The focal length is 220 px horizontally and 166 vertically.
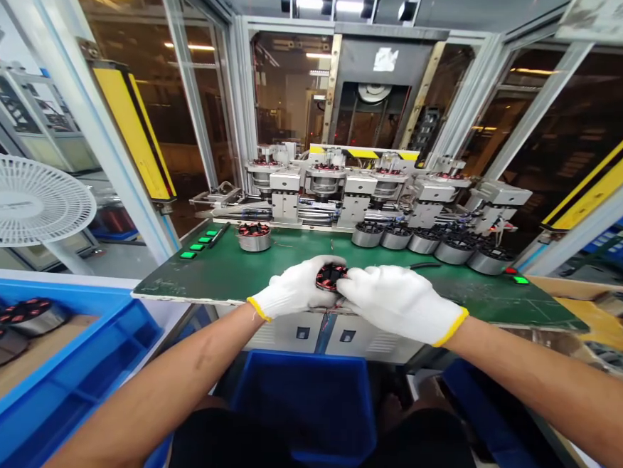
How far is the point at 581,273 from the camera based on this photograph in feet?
6.86

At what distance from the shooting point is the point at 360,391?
32.92 inches

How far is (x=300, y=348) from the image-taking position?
0.88 m

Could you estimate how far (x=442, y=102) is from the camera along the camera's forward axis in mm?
1184

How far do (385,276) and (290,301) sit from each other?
0.13 m

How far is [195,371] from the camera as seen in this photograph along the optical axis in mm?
231

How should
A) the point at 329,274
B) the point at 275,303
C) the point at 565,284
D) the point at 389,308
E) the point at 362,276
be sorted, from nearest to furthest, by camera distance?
the point at 389,308 → the point at 362,276 → the point at 275,303 → the point at 329,274 → the point at 565,284

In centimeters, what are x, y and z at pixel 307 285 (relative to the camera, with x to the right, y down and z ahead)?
(-0.5, 9.5, 30.6)

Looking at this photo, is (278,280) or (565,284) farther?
(565,284)

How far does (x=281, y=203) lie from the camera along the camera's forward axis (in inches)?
19.54

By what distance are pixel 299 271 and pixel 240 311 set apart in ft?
0.34

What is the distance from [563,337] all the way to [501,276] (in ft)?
0.48

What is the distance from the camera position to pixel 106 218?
1920mm

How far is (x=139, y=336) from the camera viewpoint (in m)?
0.42

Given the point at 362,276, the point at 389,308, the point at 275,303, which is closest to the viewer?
the point at 389,308

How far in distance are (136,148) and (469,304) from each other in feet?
2.17

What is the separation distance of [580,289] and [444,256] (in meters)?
0.37

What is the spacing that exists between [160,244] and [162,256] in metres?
0.04

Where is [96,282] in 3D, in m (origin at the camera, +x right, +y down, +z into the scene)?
(-0.740, 0.222, 0.766)

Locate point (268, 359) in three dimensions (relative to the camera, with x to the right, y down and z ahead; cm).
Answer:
(-17.8, 70.3, 91.8)

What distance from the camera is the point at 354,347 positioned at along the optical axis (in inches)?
33.91

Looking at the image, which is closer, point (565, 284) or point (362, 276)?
point (362, 276)

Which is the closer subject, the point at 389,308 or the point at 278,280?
the point at 389,308
